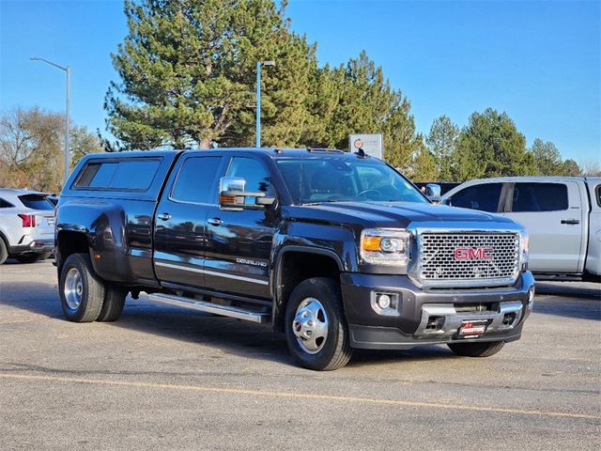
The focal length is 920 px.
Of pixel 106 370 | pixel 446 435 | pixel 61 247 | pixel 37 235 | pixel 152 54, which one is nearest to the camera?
pixel 446 435

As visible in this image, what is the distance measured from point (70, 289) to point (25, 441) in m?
5.62

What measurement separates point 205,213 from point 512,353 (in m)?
3.29

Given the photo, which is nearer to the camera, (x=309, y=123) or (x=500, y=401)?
(x=500, y=401)

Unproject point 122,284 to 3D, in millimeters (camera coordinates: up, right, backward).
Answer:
(-672, -2036, -10570)

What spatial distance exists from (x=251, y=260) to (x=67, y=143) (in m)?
38.8

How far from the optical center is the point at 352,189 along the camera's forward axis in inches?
345

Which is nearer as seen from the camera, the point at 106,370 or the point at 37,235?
the point at 106,370

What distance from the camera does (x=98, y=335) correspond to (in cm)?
986

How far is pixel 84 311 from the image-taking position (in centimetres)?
1065

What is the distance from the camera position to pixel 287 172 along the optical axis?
860 centimetres

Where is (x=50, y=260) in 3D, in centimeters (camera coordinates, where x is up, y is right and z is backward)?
(-84, -598, -2206)

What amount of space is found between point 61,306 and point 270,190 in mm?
4604

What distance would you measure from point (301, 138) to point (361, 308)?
41532 millimetres

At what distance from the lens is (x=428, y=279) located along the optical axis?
7453 mm

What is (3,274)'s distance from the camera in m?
17.3

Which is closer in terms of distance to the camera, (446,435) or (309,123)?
(446,435)

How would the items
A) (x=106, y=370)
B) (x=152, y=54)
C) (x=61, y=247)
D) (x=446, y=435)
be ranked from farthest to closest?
(x=152, y=54), (x=61, y=247), (x=106, y=370), (x=446, y=435)

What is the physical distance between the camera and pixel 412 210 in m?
7.88

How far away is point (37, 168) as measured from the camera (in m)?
66.0

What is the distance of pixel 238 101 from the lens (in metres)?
42.2

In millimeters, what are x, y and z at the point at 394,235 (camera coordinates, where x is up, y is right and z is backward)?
(-79, 755, -7391)

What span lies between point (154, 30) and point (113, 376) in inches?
1409
